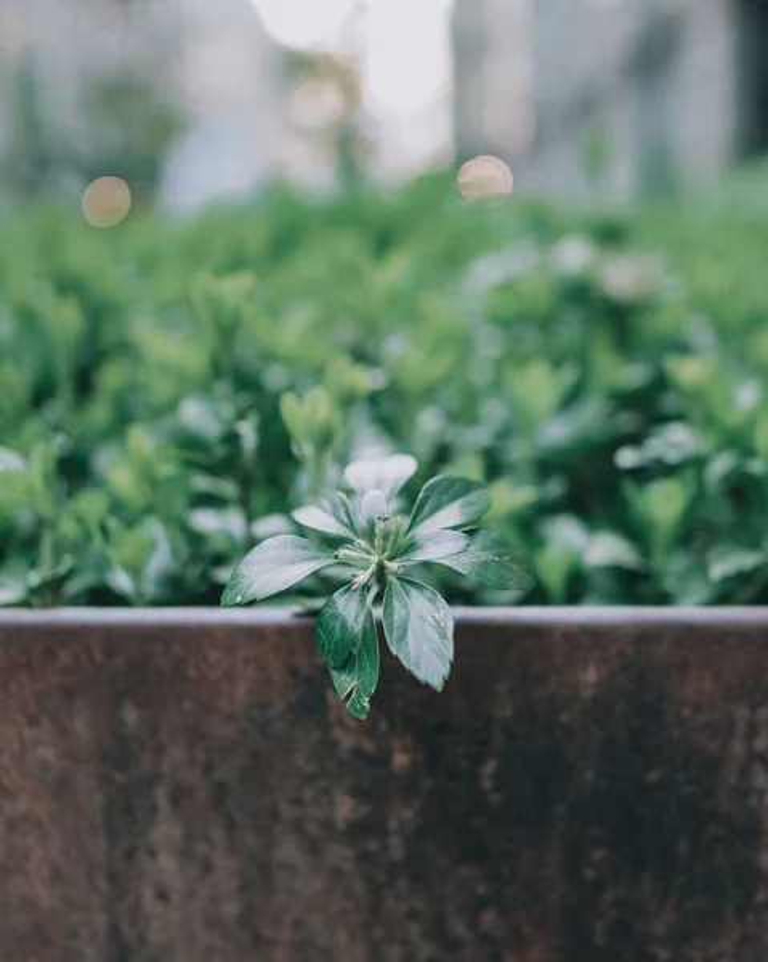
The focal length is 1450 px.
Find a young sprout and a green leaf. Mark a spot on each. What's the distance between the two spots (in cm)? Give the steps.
Young sprout: at (382, 573), depth ~ 59.6 cm
Green leaf: at (274, 568), depth ~ 57.8 cm
Offset across the image ~ 4.3 cm
Depth offset = 59.6 - 57.8 = 1.8 cm
Straight-line distance = sqrt(offset across the image**2 + depth offset**2) = sqrt(4.3**2 + 1.8**2) = 4.7 cm
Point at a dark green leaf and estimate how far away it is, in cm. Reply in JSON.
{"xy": [419, 630], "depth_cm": 56.3}
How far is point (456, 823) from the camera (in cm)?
63.5
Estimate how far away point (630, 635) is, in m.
0.621
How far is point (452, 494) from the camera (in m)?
0.602
